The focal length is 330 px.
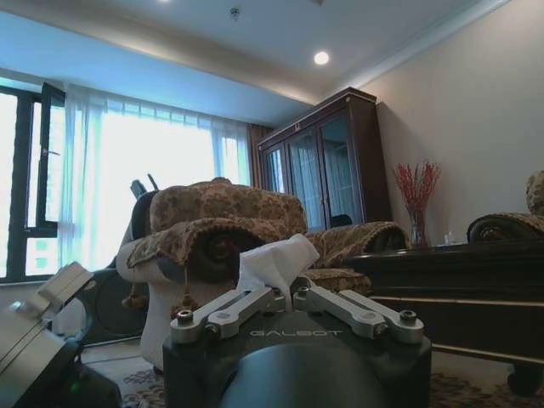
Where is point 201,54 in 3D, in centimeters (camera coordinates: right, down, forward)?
(-62.1, -143.9, 313.9)

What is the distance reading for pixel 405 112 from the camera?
10.403 feet

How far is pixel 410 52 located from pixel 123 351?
349.3cm

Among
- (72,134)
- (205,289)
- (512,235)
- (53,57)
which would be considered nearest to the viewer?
(205,289)

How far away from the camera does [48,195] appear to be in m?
3.15

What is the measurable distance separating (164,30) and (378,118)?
2213mm

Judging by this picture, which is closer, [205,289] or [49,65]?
[205,289]

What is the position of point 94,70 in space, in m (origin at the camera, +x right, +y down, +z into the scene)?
(-1.605, -1.270, 3.090)

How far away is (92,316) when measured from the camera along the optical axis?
2384 mm

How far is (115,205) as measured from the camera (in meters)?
3.46

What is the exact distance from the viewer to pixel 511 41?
2473mm

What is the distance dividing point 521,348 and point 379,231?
1.04 m

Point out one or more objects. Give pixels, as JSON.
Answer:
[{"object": "wad", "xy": [275, 263]}]

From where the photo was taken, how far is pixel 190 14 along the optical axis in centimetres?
275.6

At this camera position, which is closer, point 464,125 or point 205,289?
point 205,289

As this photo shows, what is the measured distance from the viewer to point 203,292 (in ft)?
3.63

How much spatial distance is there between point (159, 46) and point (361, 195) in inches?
88.09

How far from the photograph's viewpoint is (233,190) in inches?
76.74
